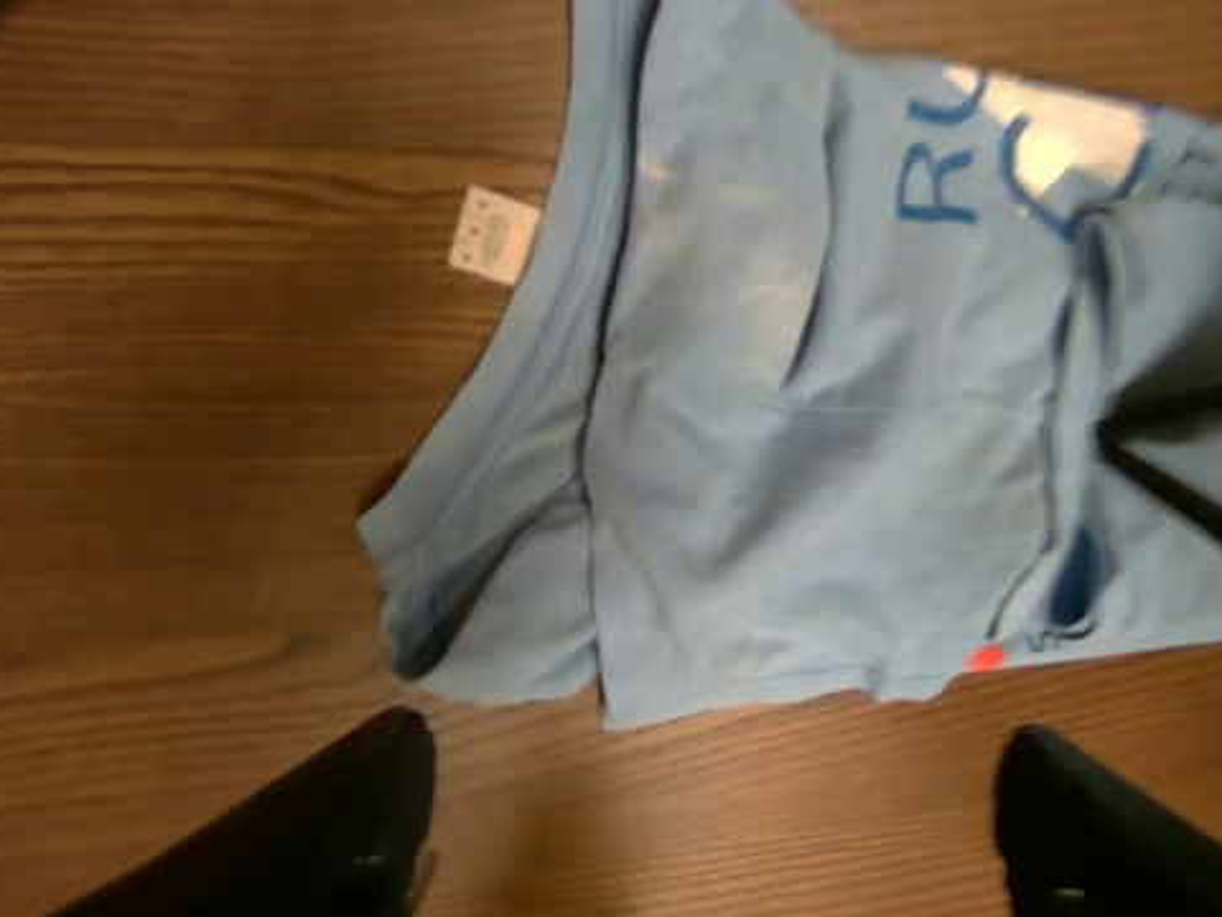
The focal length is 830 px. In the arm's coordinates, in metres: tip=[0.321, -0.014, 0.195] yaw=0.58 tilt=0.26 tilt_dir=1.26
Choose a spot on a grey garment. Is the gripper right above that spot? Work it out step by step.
Grey garment: at (754, 495)
Going straight down, the gripper lands at: (602, 396)
Offset right in the image ≈ 0.050 m
Offset up in the image ≈ -0.035 m
Image right, in the arm's axes = (cos(yaw), sin(yaw)) = (cos(0.58), sin(0.58)) = (0.836, 0.548)
Image up, in the arm's axes = (-sin(yaw), cos(yaw)) = (-0.548, 0.836)
Move = offset right * image right + offset up * image up = 0.050 * (0.836, 0.548) + (-0.035) * (-0.548, 0.836) = (0.061, -0.002) m
New position = tip + move = (0.321, -0.014) + (0.061, -0.002) = (0.382, -0.016) m
Distance to move = sqrt(0.061^2 + (-0.002)^2) = 0.061 m
Lined up (within 0.02 m)? 0.061 >= 0.02, so no
